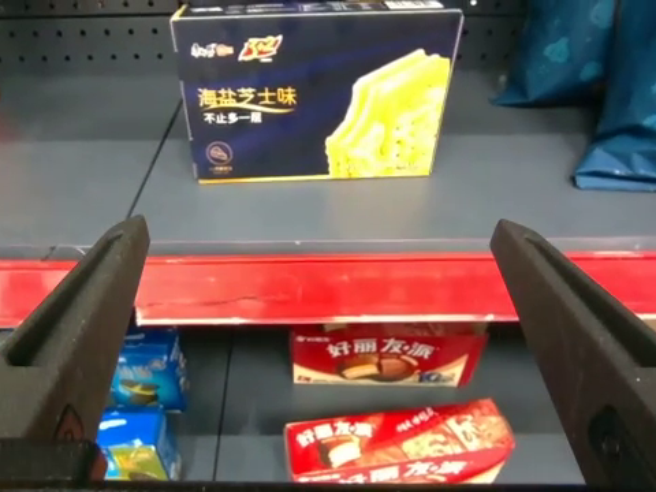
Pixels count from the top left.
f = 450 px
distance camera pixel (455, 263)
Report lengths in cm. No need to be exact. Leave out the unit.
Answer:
26
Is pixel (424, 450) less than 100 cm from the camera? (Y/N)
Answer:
Y.
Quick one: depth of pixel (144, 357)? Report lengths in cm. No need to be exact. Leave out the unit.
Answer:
54
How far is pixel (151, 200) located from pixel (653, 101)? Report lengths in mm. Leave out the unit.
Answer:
331
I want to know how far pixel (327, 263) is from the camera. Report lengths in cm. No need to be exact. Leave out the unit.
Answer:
26
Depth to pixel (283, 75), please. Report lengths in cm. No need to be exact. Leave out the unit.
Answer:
27
